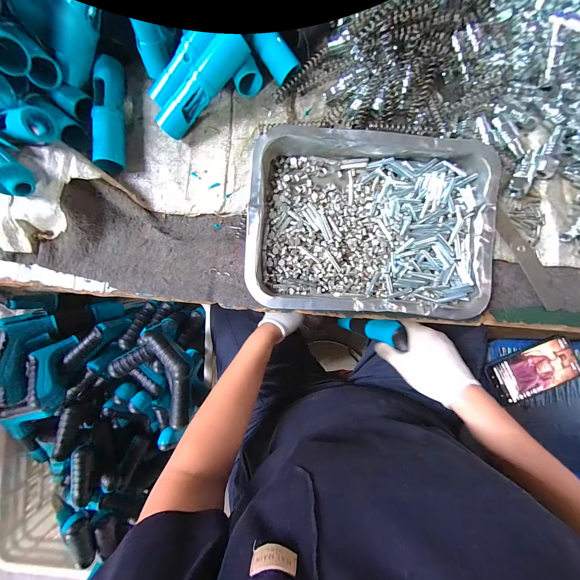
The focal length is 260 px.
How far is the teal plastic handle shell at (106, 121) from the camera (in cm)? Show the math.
Endpoints: (109, 56), (108, 174)
True span ~ 13.0 cm
Span in pixels = sqrt((109 - 108)**2 + (174 - 56)**2) = 118 px
Distance from the camera = focal length * true span / span in pixels = 260 * 13.0 / 118 = 28.6 cm
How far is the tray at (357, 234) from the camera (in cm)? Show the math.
Endpoints: (245, 225), (495, 225)
True span ~ 26.2 cm
Span in pixels = 495 - 245 = 250 px
Distance from the camera = focal length * true span / span in pixels = 260 * 26.2 / 250 = 27.2 cm
